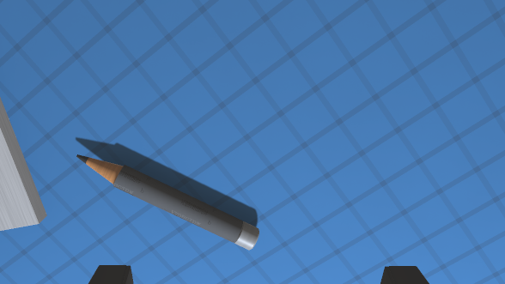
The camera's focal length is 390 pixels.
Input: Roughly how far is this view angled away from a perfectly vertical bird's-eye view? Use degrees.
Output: 19 degrees.
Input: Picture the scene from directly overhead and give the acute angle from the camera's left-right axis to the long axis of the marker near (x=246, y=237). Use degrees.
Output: 28 degrees.
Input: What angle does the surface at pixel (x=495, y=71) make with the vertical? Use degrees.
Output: 90 degrees.
